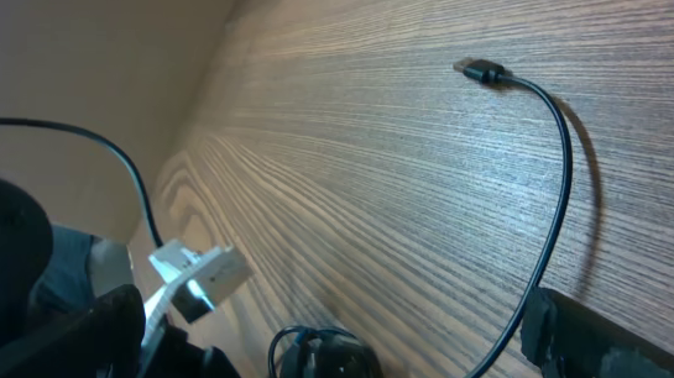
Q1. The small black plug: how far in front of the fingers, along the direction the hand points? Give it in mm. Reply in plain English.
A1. Roughly 154 millimeters.

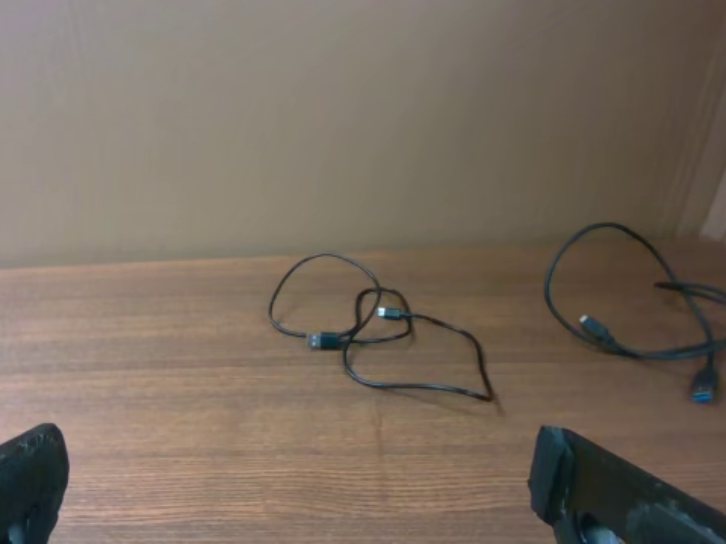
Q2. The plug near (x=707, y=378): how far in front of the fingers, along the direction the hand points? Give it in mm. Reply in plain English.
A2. Roughly 242 millimeters.

